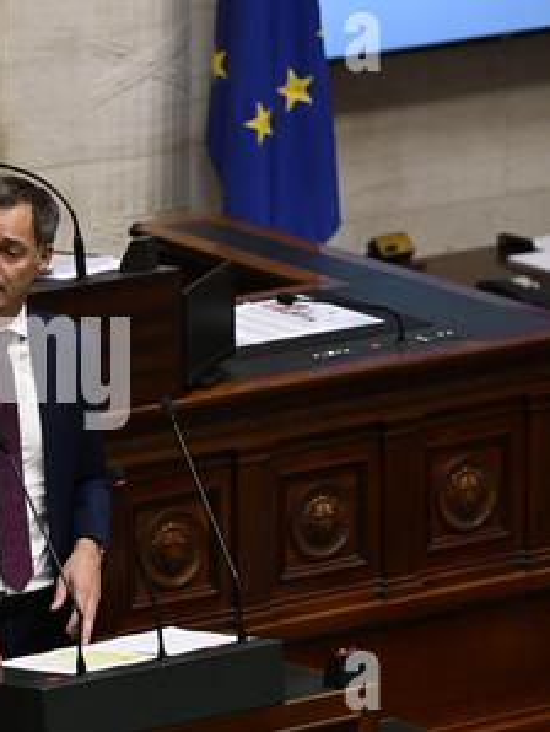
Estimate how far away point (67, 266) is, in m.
14.08
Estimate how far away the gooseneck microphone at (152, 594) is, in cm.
1268.0
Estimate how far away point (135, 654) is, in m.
11.30
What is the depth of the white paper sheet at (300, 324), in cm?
1517.2
